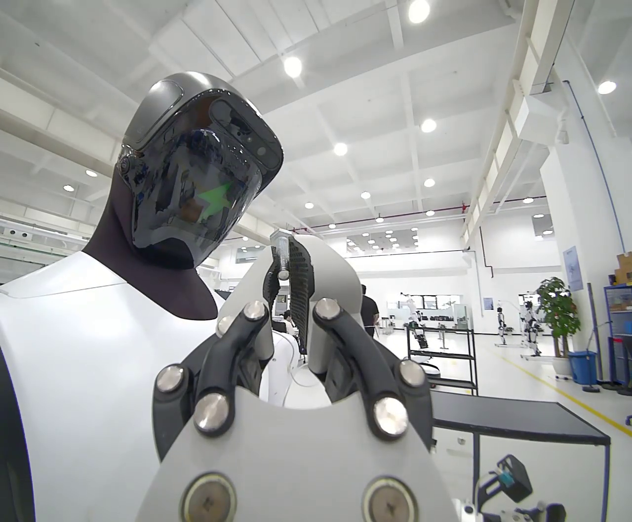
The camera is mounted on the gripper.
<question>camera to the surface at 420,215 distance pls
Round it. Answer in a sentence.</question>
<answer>Its depth is about 7.1 m.</answer>
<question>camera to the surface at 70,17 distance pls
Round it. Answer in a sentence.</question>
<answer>Its depth is about 2.3 m.</answer>
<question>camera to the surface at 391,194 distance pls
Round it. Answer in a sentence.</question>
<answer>Its depth is about 6.1 m.</answer>
